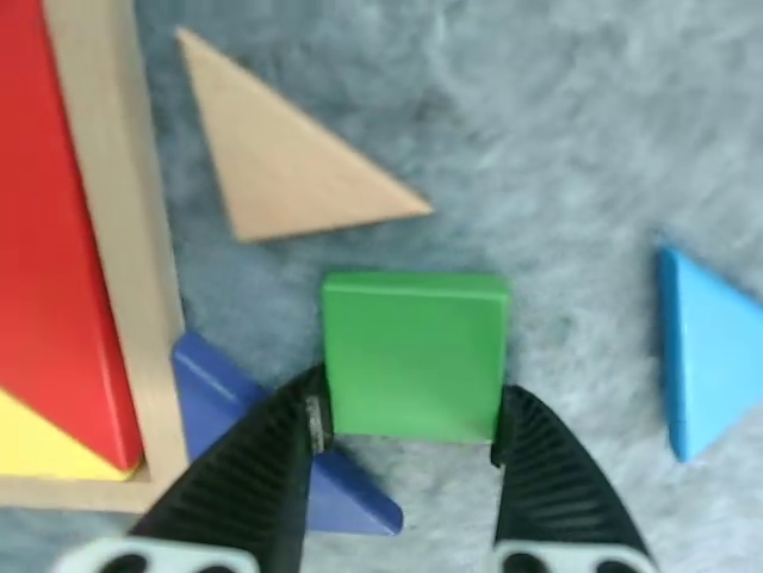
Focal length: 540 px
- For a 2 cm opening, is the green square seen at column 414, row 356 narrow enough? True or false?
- false
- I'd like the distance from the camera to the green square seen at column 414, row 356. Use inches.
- It's 4.0 in away.
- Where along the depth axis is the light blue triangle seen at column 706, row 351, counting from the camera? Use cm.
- About 10.2 cm.
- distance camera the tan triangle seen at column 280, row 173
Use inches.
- It's 3.5 in away.
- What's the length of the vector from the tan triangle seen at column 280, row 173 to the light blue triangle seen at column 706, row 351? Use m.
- The distance is about 0.084 m.
